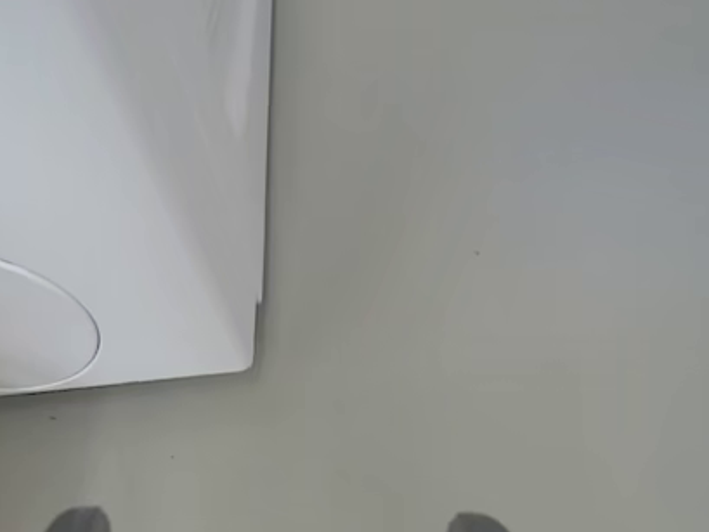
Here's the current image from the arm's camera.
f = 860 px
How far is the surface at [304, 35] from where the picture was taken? The camera is 517 mm from the surface at [304, 35].
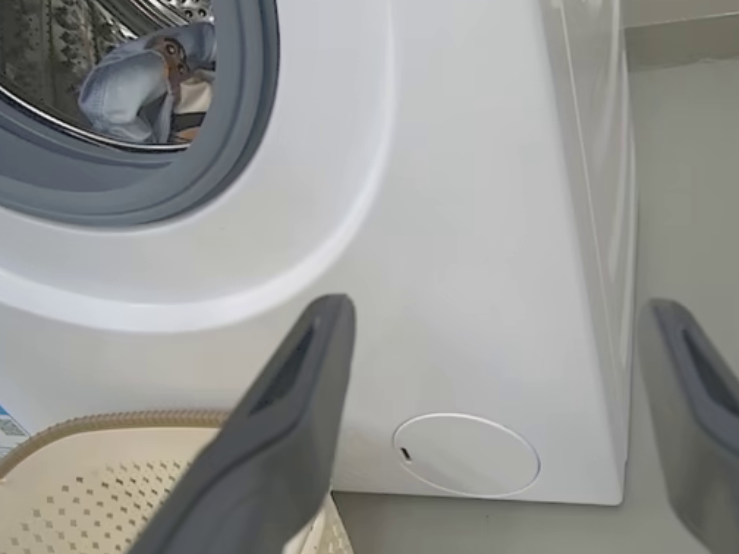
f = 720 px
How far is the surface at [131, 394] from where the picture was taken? The camera is 587 mm from the surface at [131, 394].
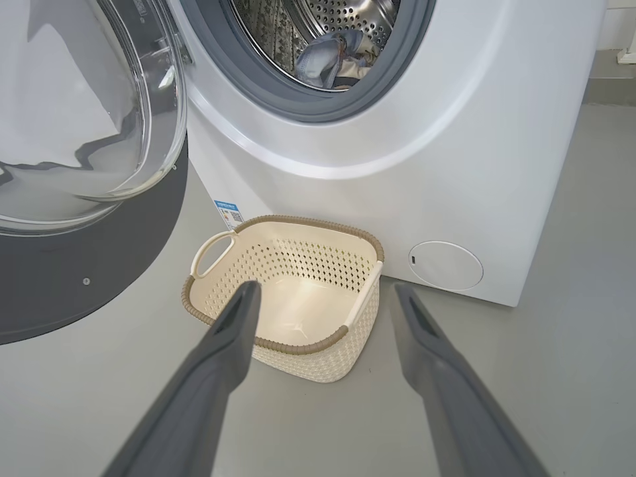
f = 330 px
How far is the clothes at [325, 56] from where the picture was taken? The camera is 488 mm from the clothes at [325, 56].
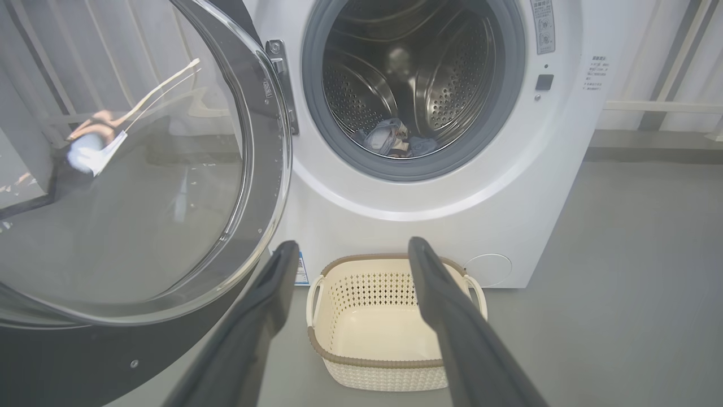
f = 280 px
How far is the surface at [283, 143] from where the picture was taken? The camera is 304 mm from the surface at [283, 143].
